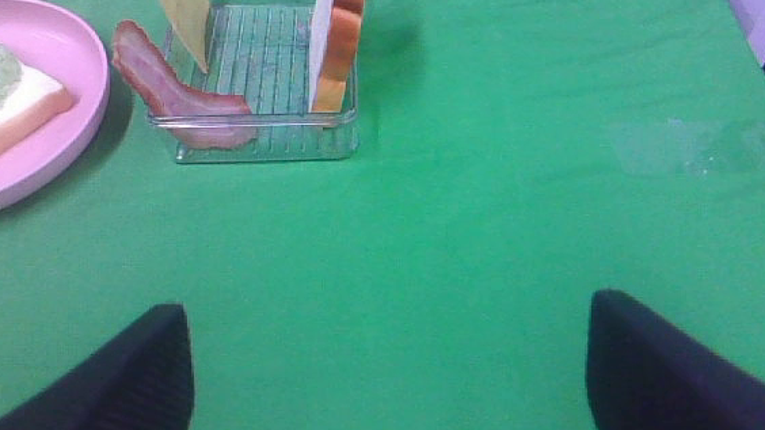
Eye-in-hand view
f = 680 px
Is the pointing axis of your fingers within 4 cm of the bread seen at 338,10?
Yes.
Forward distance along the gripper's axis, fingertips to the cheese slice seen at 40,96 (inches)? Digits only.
14.2
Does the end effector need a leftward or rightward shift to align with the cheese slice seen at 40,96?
left
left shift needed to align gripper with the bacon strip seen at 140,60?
Yes.
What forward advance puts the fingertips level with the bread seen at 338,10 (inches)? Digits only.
12.4
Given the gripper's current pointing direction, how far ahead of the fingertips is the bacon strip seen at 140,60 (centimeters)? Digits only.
31.8
